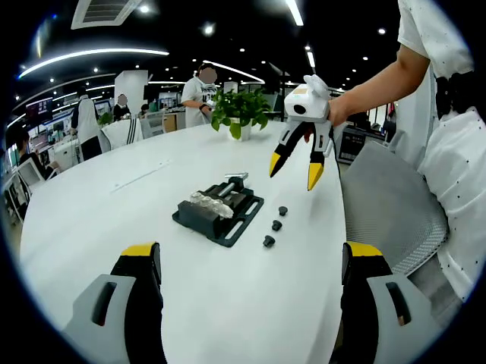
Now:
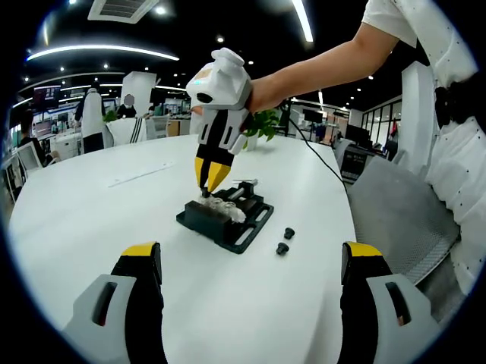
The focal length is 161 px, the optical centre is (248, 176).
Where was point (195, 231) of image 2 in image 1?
[189, 228]
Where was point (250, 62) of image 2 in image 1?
[242, 49]
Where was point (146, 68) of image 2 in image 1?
[137, 66]
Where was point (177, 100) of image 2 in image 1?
[171, 93]
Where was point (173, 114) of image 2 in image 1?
[169, 107]
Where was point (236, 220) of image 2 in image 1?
[225, 216]
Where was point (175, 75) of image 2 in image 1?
[167, 69]
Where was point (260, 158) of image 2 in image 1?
[255, 147]
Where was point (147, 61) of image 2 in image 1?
[137, 59]
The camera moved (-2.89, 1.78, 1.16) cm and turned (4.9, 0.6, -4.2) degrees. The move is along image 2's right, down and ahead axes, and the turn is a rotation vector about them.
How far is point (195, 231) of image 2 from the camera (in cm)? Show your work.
Match in image 1: (189, 228)
Lens distortion: too large to triangulate
Depth ≈ 25.1 cm
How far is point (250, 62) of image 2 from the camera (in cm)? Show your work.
Match in image 1: (242, 49)
Lens distortion: too large to triangulate
Depth ≈ 398.6 cm
